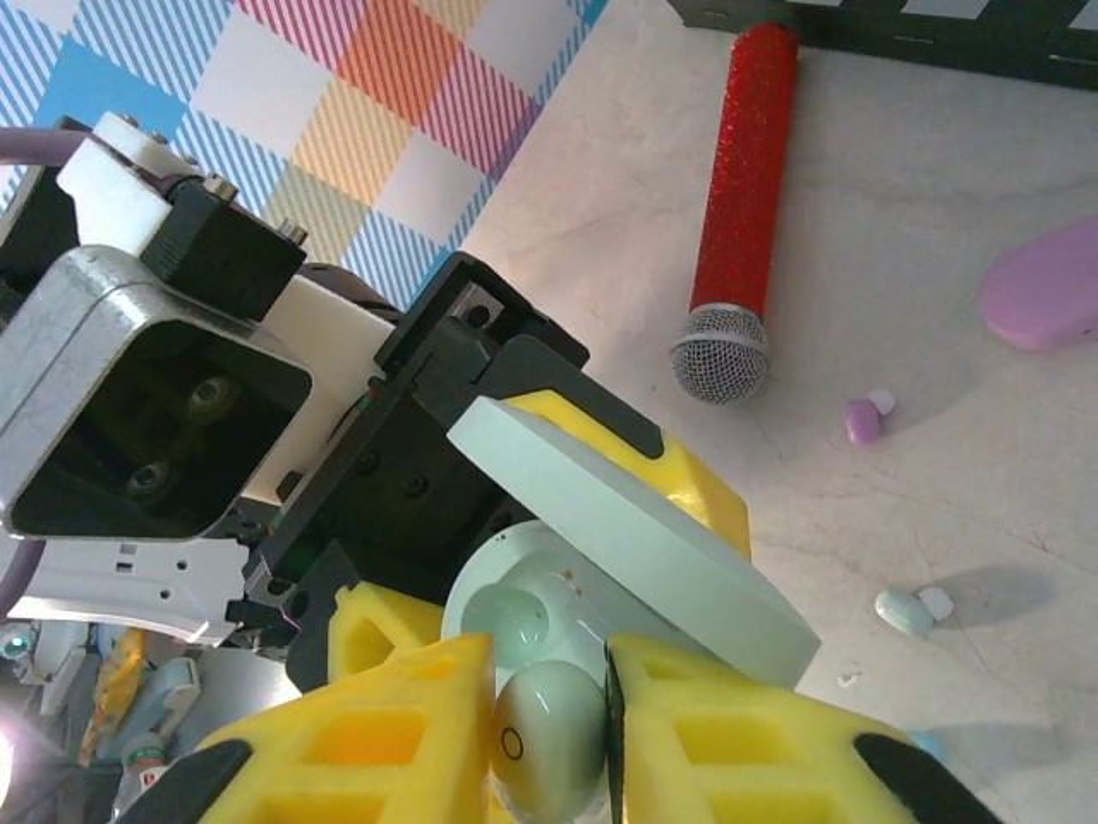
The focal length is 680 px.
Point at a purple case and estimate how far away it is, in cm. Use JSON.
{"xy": [1045, 289], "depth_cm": 25.3}
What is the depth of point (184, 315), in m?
0.100
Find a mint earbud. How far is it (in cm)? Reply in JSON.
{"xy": [549, 730], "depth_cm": 8.1}
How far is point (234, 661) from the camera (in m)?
0.760
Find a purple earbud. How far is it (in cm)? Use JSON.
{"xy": [862, 418], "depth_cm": 30.1}
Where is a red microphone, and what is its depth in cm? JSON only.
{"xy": [742, 191], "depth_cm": 36.8}
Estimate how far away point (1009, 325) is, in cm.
26.0
